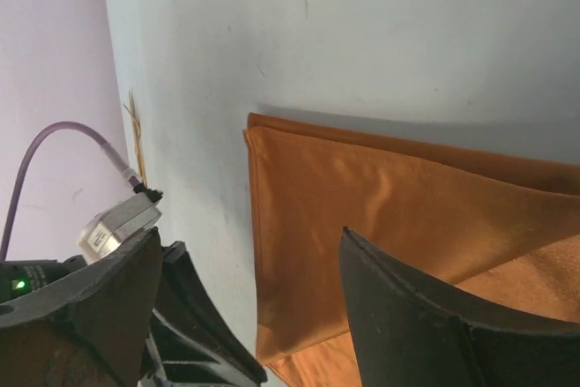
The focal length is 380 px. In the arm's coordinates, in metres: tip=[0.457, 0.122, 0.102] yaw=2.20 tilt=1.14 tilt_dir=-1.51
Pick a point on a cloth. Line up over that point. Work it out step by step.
Cloth: at (506, 223)
Where the gripper would land: (401, 194)
Error right in the image ≈ 0.049 m
Error up in the image ≈ 0.005 m, ignoring height (the point only appears below the landing spot because of the viewpoint)
Image right, in the arm's axes = (cos(yaw), sin(yaw)) = (cos(2.20), sin(2.20)) = (-0.589, 0.808)
Image up, in the arm's axes = (-sin(yaw), cos(yaw)) = (-0.808, -0.589)
Move = error right * image right + error up * image up = 0.049 * (-0.589, 0.808) + 0.005 * (-0.808, -0.589) = (-0.033, 0.037) m
Target = tip + move = (0.457, 0.122) + (-0.033, 0.037) = (0.424, 0.159) m
Length of the move = sqrt((-0.033)^2 + 0.037^2) = 0.050 m
Lined up before moving (within 0.02 m)? 0.050 >= 0.02, so no
